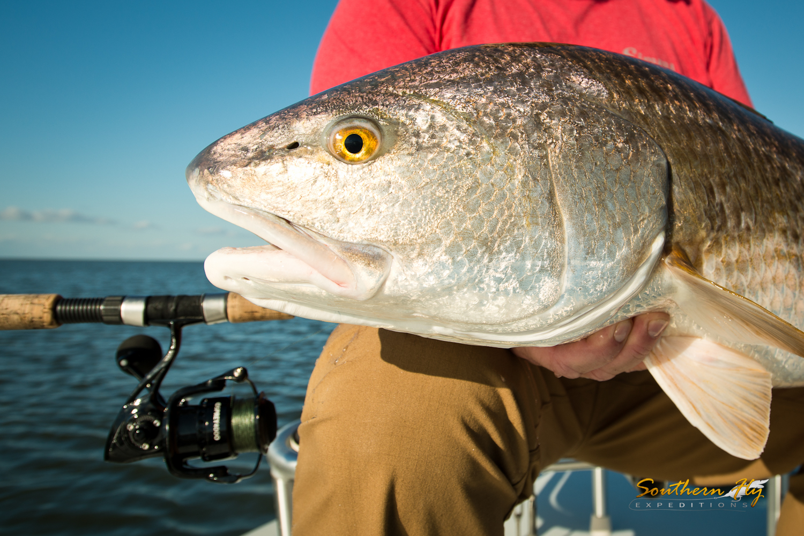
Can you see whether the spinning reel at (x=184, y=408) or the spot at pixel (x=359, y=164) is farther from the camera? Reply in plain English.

Farther: the spinning reel at (x=184, y=408)

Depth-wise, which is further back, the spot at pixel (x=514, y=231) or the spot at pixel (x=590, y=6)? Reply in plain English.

Farther: the spot at pixel (x=590, y=6)

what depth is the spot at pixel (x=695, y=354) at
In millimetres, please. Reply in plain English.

293 millimeters from the camera.

